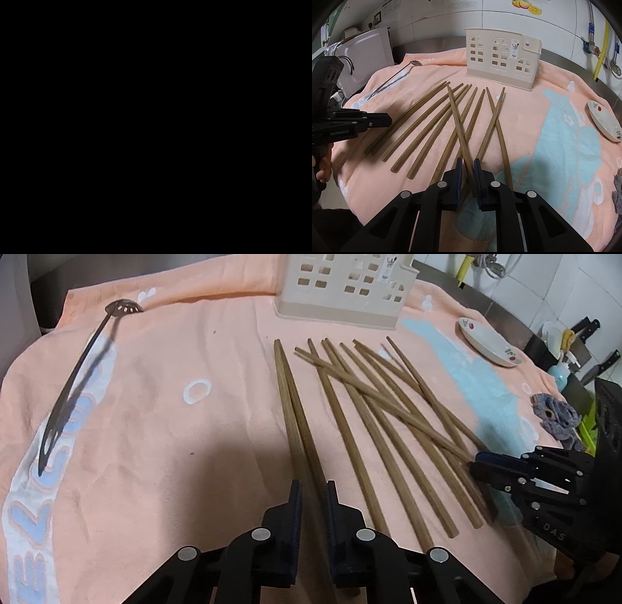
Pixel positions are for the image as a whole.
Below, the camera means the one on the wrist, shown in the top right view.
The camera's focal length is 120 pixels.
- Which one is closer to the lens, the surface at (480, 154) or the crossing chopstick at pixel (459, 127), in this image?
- the surface at (480, 154)
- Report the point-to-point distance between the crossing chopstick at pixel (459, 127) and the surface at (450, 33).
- 416 millimetres
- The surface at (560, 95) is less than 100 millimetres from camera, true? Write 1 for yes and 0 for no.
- 0
